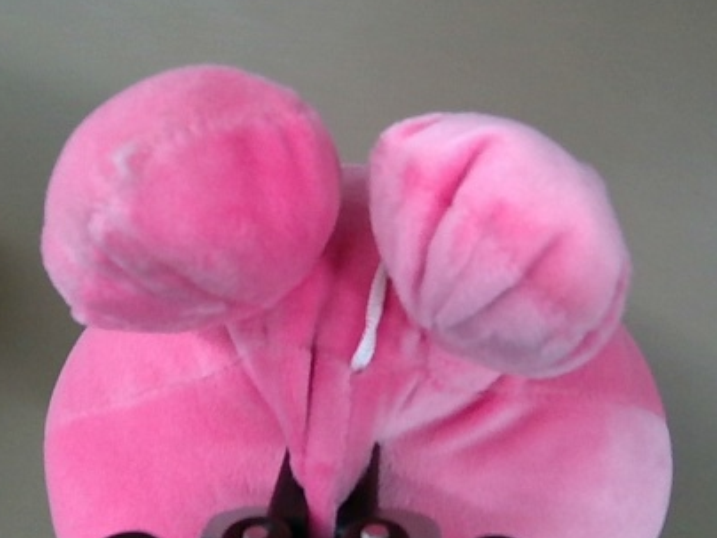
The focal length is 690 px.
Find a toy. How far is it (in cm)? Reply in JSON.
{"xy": [277, 299], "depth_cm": 13.7}
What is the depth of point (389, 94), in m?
0.358
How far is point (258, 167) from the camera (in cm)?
13.0
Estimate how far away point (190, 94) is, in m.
0.137
